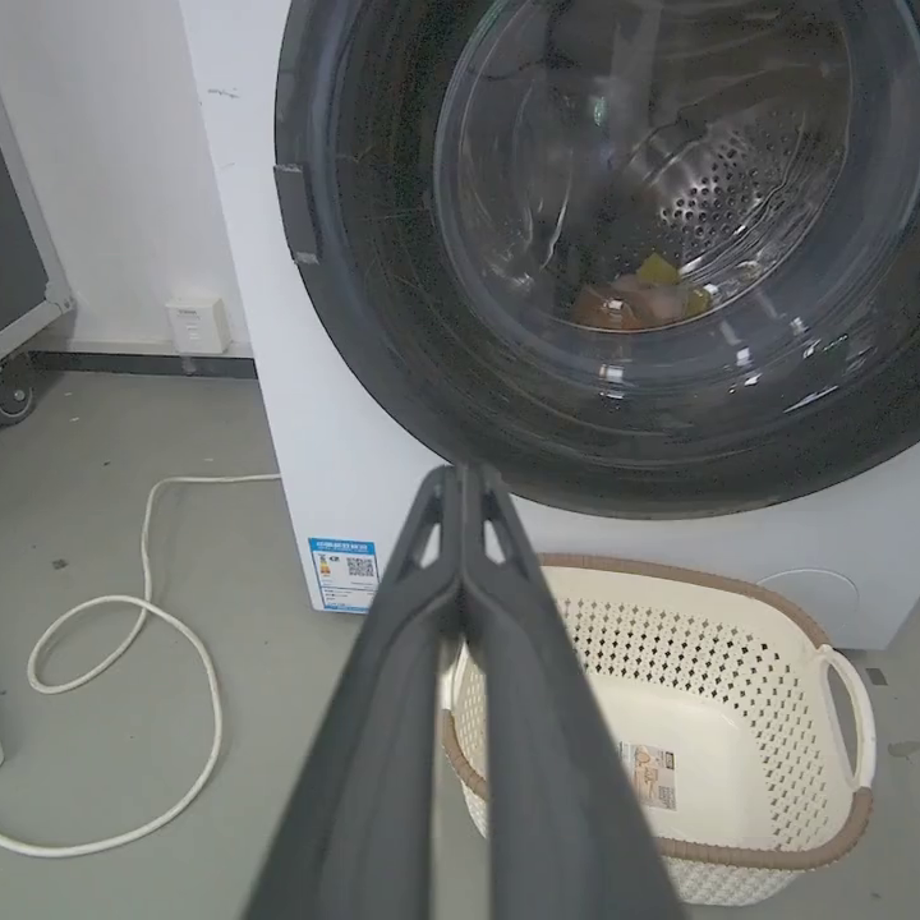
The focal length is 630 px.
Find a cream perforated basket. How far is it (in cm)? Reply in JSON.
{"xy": [705, 656], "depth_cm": 59.8}
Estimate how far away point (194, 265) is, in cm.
107.3
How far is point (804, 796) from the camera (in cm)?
47.6
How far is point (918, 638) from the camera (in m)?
0.682
